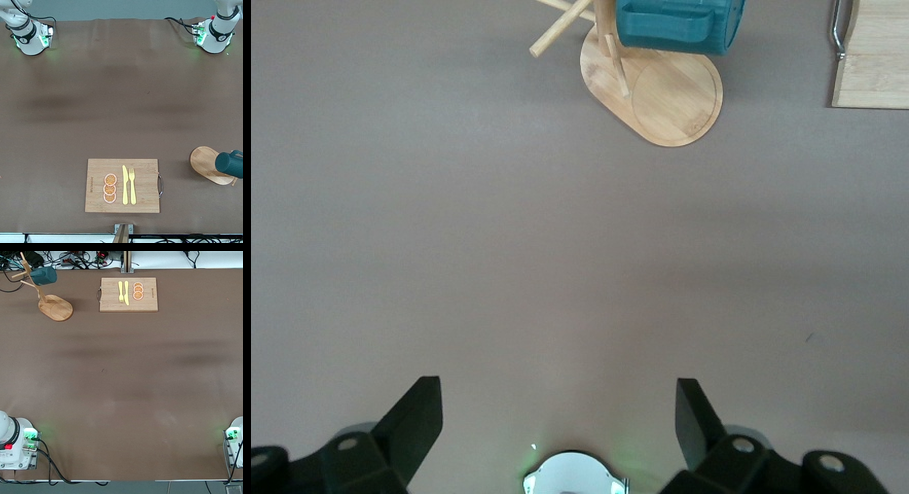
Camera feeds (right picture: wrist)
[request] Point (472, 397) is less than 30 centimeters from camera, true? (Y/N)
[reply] N
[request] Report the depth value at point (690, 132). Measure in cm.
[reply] 58.2 centimeters
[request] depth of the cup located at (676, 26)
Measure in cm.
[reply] 31.8 centimeters
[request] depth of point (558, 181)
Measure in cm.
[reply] 62.1 centimeters
